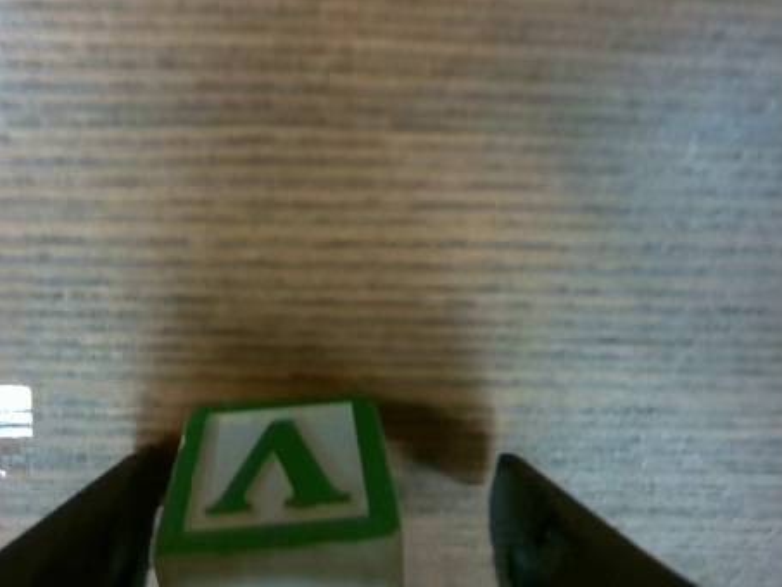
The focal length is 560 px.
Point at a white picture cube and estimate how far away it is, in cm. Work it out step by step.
Pixel: (282, 510)
Endpoints: (168, 492), (392, 492)
Size in the image = 392 - 168 = 224 px
Physical size: about 3.0 cm
Depth = focal length * physical size / size in the image = 560 * 3.0 / 224 = 7.5 cm
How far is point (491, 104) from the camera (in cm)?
7.5
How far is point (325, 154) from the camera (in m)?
0.077
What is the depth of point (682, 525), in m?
0.107
